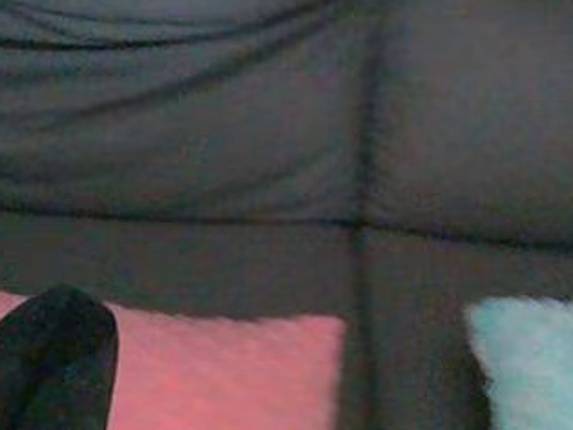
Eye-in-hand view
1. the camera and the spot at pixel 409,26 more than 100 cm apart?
No.
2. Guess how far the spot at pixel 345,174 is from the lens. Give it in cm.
About 66.4 cm from the camera.
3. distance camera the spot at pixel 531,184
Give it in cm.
64.3 cm, roughly.
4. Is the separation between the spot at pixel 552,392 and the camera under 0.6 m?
Yes.
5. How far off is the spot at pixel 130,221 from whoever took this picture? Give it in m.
The depth is 0.630 m.
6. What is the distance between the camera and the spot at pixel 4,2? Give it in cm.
The spot at pixel 4,2 sits about 57.7 cm away.
